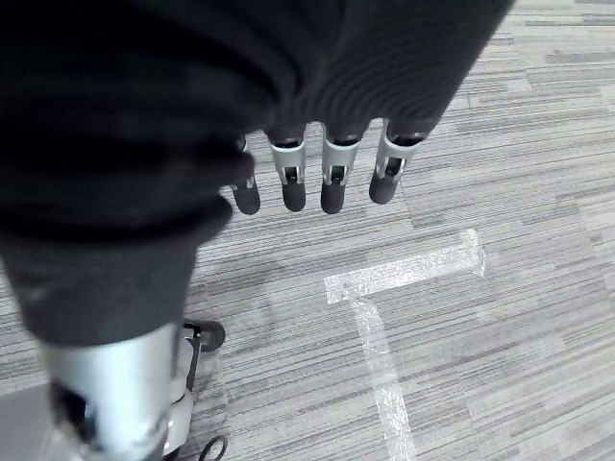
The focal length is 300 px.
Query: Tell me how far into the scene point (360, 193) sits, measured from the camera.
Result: It's 0.650 meters away.
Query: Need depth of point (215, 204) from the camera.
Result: Roughly 0.067 meters.
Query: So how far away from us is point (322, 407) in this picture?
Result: Depth: 0.566 meters.
